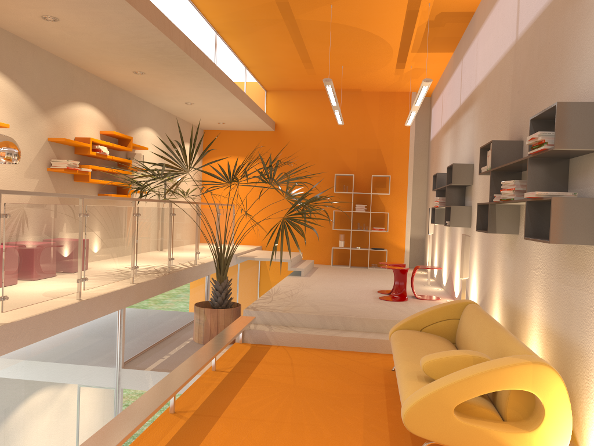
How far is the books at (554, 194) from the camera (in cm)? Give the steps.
Edges: (524, 194), (577, 194)
True span ≈ 31.8 cm
Span in the image = 577 - 524 = 53 px
Focal length ≈ 510 px
Depth = focal length × true span / span in the image = 510 × 31.8 / 53 = 306.0 cm
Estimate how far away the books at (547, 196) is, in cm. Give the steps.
Edges: (524, 195), (577, 195)
True span ≈ 31.9 cm
Span in the image = 577 - 524 = 53 px
Depth = focal length × true span / span in the image = 510 × 31.9 / 53 = 307.0 cm
